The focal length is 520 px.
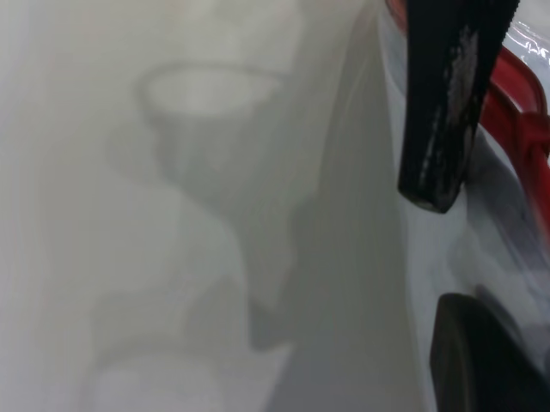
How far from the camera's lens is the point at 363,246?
0.26 meters

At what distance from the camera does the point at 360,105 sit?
300 mm

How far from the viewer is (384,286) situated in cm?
25.0

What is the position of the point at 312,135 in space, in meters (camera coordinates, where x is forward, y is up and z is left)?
(0.287, 0.042, -0.017)

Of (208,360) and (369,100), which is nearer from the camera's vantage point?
(208,360)

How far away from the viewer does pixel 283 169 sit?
27.3cm

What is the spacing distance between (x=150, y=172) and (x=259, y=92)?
7.9 centimetres

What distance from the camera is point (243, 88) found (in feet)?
0.96

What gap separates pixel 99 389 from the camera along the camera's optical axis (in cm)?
20.8

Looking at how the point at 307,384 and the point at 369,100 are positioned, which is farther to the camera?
the point at 369,100

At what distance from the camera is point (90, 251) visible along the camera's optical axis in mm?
235

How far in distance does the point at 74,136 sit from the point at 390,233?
16.4cm

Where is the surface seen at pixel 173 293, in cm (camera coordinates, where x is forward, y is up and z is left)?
(23.2, -3.6, 4.7)

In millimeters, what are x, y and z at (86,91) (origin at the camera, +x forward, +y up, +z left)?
(274, 63, 100)

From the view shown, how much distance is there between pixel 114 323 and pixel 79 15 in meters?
0.18

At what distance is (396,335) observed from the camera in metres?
0.24

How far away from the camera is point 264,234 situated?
0.833 feet

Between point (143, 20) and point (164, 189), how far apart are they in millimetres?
112

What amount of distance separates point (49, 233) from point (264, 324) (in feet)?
0.34

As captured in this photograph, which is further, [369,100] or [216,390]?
[369,100]

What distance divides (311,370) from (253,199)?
3.43 inches
